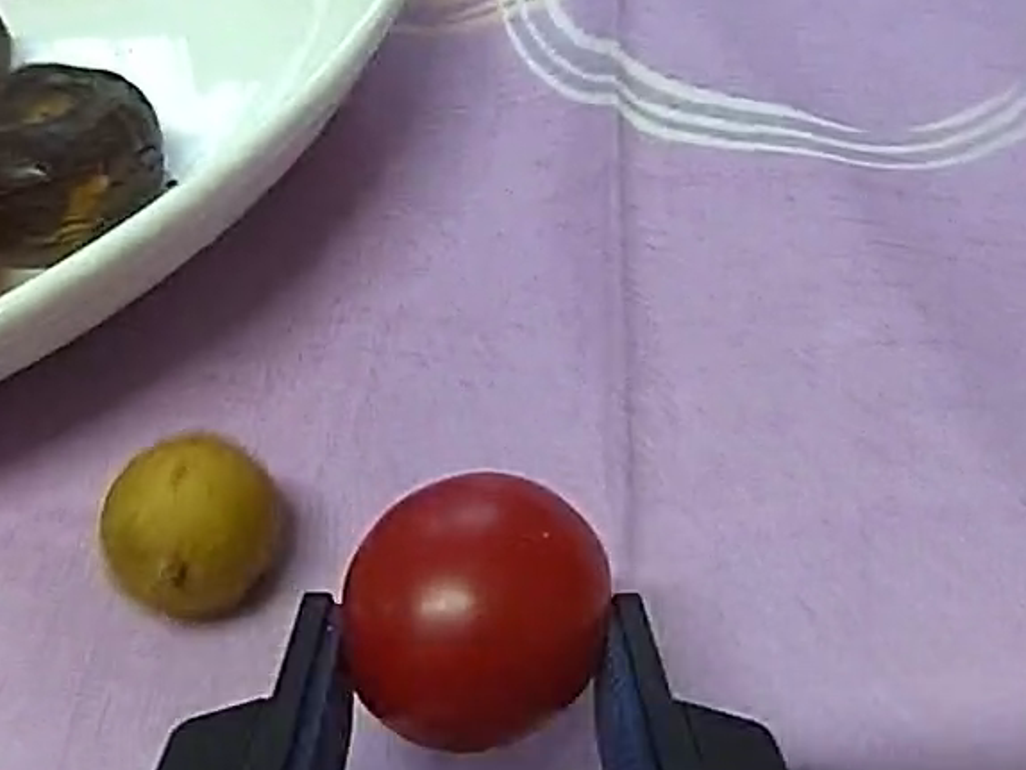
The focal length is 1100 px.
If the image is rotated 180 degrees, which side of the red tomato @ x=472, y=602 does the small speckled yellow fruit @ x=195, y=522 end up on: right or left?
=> Right
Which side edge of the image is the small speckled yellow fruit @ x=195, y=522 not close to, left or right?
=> Right
